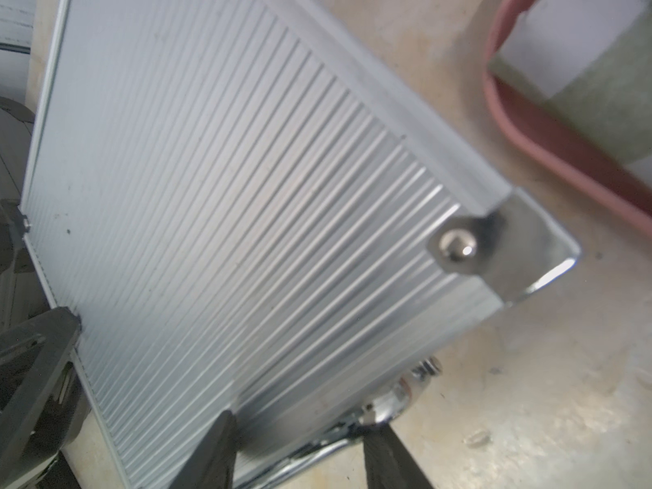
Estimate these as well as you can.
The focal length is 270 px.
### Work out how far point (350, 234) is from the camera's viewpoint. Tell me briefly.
2.7 inches.

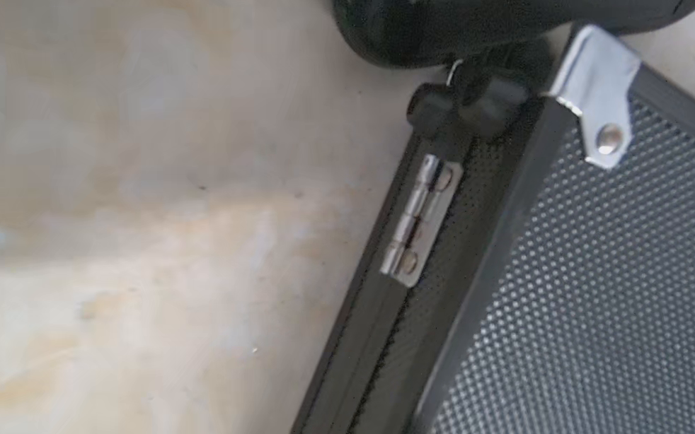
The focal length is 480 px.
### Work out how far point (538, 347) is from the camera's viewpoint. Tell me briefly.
4.3 inches.

